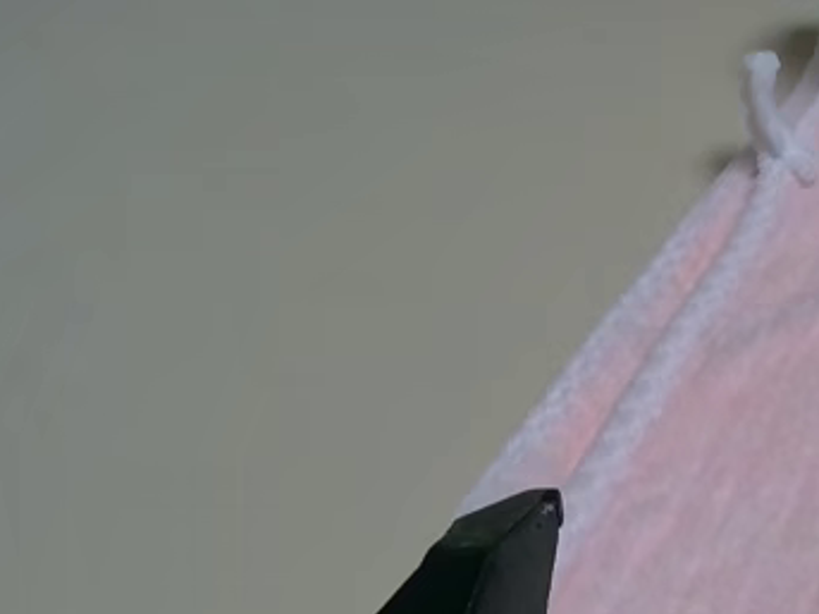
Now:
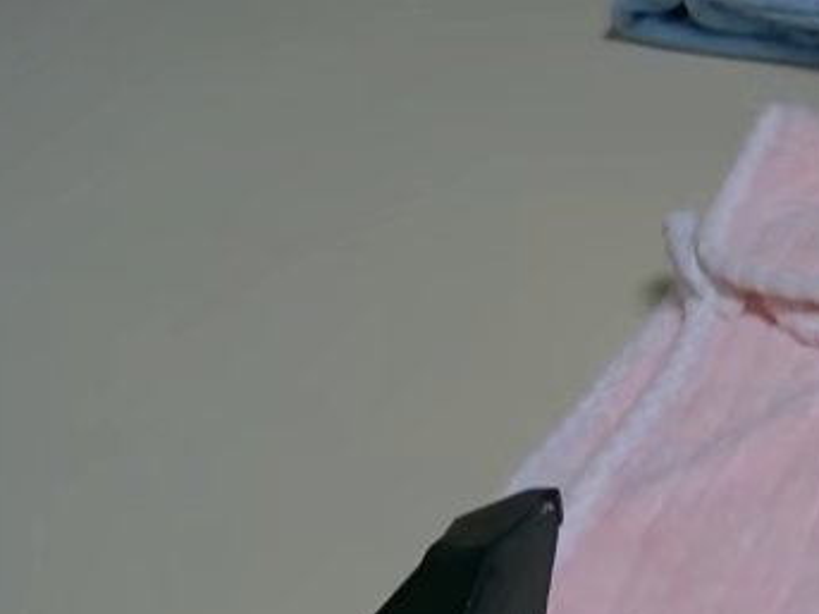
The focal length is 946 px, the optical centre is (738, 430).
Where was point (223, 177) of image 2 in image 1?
[269, 31]
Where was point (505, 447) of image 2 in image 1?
[583, 300]
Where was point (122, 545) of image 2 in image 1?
[211, 385]
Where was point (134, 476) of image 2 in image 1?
[215, 320]
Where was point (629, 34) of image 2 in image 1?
out of view
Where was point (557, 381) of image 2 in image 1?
[631, 237]
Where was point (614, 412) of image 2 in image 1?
[692, 267]
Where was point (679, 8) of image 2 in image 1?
out of view
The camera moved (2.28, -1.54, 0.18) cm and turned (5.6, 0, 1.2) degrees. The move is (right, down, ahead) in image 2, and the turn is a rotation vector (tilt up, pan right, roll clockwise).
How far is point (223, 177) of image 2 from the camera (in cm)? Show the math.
Match in image 1: (269, 31)
Lens distortion: small
Without the rotation = (269, 31) rotated by (-5.6, 0, -1.2) degrees = (278, 145)
Disparity in x = 278 − 223 = 55 px
Pixels from centre = 278 − 738 = -460 px
Depth = (focal length × move right − pixels from centre × move ahead) / disparity = (946 × 2.28 − (-460) × 0.18) / 55 = (2156.88 − (-82.8)) / 55 = 2239.68 / 55 = 40.7 cm
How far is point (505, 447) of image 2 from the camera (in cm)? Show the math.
Match in image 1: (583, 300)
Lens distortion: small
Without the rotation = (583, 300) rotated by (-5.6, 0, -1.2) degrees = (583, 396)
Disparity in x = 583 − 505 = 78 px
Pixels from centre = 583 − 738 = -155 px
Depth = (focal length × move right − pixels from centre × move ahead) / disparity = (946 × 2.28 − (-155) × 0.18) / 78 = (2156.88 − (-27.9)) / 78 = 2184.78 / 78 = 28.0 cm
